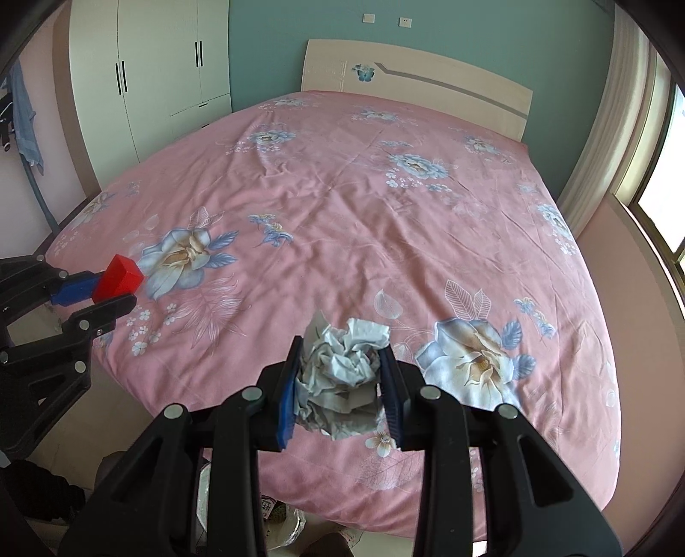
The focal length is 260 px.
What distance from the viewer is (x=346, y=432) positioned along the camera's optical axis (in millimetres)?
95

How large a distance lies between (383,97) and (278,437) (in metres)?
2.166

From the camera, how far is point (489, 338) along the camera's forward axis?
41.0 centimetres

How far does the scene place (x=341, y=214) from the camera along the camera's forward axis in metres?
0.615

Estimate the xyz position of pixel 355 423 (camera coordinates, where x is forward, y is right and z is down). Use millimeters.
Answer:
(92, 6, 56)

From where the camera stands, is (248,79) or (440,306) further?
(248,79)

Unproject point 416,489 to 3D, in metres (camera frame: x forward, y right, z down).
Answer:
(0.259, 0.103, 0.280)

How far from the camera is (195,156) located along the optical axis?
832 millimetres

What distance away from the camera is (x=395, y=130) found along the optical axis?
1.133 m

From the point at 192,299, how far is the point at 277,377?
40.0cm

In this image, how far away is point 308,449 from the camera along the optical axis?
0.289 metres

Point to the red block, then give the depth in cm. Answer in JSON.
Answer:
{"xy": [119, 277], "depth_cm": 12.5}

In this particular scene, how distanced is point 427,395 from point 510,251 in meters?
0.666

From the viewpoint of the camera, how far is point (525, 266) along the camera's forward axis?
0.548m

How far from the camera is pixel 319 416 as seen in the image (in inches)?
3.68

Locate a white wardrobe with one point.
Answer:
[150,77]

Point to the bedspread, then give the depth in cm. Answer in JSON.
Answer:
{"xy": [385, 214], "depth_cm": 62.1}

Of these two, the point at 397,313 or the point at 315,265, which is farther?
the point at 315,265

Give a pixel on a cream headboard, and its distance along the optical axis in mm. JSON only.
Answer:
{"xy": [428, 77], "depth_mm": 1411}

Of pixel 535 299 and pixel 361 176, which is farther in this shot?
pixel 361 176

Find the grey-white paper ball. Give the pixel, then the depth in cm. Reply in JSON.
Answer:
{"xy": [343, 377], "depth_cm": 9.0}

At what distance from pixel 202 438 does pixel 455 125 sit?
1876 mm
